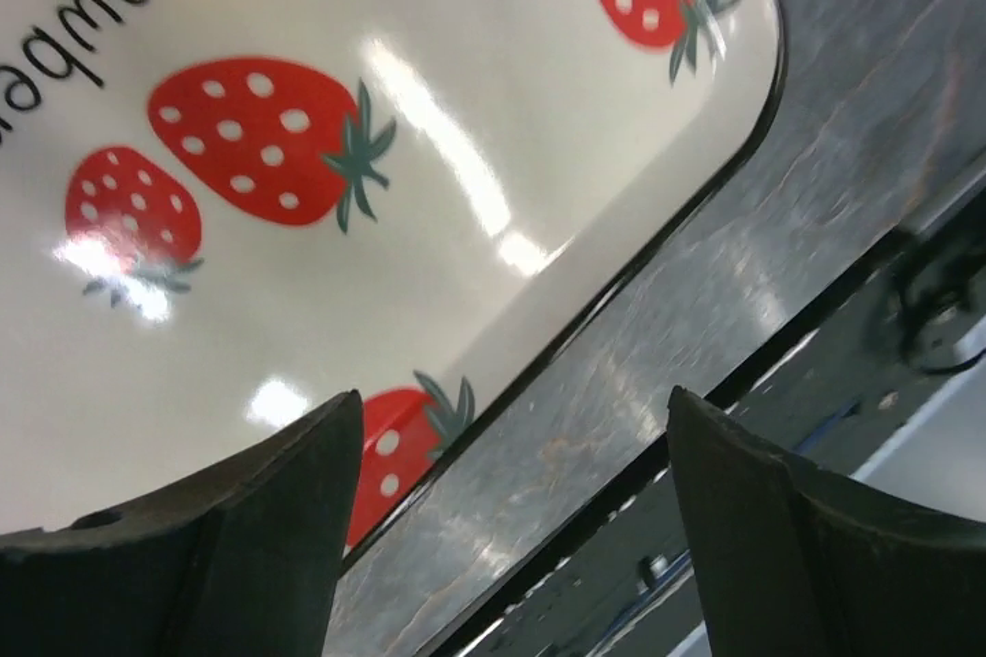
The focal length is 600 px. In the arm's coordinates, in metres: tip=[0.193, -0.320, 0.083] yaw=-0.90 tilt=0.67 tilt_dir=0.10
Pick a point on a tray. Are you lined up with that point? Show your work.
Tray: at (291, 201)
Going straight down, the gripper lands at: (441, 324)
Error right in the picture ~ -0.044 m
Error up in the picture ~ 0.045 m
Picture right, in the arm's axes = (cos(yaw), sin(yaw)) = (cos(-0.90), sin(-0.90)) = (0.622, -0.783)
Picture up, in the arm's axes = (-sin(yaw), cos(yaw)) = (0.783, 0.622)
Move = error right * picture right + error up * picture up = -0.044 * (0.622, -0.783) + 0.045 * (0.783, 0.622) = (0.008, 0.062) m
Goal = tip + move = (0.193, -0.320) + (0.008, 0.062) = (0.201, -0.258) m
Distance to move = sqrt(0.008**2 + 0.062**2) = 0.063 m
Lined up (within 0.02 m)? 0.063 >= 0.02, so no
